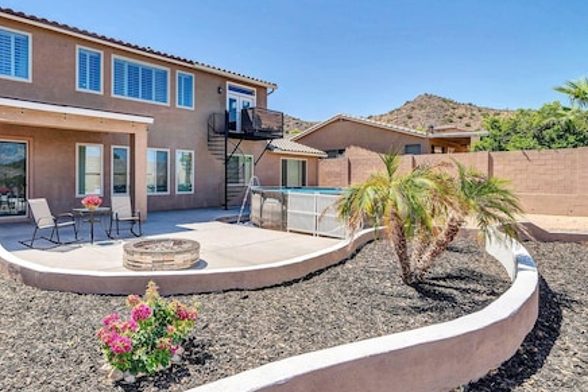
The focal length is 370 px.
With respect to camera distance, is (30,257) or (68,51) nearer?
(30,257)

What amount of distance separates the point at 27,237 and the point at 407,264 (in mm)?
8311

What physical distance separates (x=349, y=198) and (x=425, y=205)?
1.06 m

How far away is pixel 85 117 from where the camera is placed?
33.1 ft

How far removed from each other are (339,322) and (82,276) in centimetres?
351

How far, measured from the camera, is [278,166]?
2086 centimetres

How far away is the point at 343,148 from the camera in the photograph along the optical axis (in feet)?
94.4

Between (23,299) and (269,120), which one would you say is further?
(269,120)

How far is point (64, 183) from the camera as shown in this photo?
11708 mm

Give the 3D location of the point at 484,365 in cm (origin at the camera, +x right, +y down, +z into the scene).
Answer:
(169, 153, 381)

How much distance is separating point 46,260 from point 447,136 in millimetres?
25968

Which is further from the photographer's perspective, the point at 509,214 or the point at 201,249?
the point at 201,249

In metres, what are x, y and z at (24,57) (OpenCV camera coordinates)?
(-8.45, -4.36, 10.43)

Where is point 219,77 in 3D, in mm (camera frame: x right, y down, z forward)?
(-3536, -5557, 16848)

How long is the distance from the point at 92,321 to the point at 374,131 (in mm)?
25532

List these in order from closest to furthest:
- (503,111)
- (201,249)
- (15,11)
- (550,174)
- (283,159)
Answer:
1. (201,249)
2. (15,11)
3. (550,174)
4. (283,159)
5. (503,111)

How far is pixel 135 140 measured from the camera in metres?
11.2

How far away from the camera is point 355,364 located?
2920 mm

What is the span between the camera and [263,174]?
64.6 ft

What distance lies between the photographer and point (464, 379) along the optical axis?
11.8 feet

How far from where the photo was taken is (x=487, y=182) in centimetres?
643

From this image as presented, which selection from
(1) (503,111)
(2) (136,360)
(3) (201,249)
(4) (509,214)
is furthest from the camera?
(1) (503,111)

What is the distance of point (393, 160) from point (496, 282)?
2.51 metres
